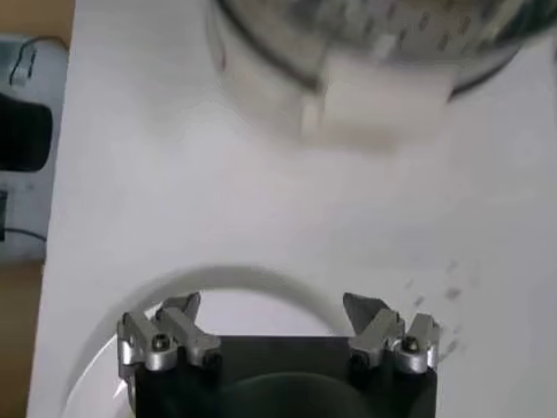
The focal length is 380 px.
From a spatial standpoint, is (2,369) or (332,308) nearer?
(332,308)

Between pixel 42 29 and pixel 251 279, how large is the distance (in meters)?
1.225

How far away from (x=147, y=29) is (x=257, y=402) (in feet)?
1.417

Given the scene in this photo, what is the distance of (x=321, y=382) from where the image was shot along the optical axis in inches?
5.46

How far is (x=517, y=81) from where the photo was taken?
47.7 centimetres

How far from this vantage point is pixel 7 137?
789 mm

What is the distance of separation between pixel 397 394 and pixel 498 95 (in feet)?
1.472

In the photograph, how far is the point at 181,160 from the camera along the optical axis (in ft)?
1.344

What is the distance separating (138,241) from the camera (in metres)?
0.391

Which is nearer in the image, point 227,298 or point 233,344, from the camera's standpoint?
point 233,344

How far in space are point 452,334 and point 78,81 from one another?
500 mm

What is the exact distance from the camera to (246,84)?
0.432 metres

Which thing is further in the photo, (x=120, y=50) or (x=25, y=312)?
(x=25, y=312)

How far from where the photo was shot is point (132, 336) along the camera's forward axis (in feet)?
0.525

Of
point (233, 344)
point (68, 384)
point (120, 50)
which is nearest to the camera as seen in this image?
point (233, 344)

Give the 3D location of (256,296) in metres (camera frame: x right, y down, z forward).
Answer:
(-0.023, 0.088, 0.378)

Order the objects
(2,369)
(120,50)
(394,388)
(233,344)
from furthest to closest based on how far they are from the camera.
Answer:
1. (2,369)
2. (120,50)
3. (233,344)
4. (394,388)

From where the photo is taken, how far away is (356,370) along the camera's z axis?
151mm

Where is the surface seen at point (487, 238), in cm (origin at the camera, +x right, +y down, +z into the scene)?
(23.7, 3.4, 44.2)

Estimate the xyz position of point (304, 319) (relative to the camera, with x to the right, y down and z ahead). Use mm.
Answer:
(26, 113, 386)

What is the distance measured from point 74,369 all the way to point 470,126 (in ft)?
1.682

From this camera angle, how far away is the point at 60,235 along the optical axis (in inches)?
14.98

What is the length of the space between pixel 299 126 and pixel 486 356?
32.5cm
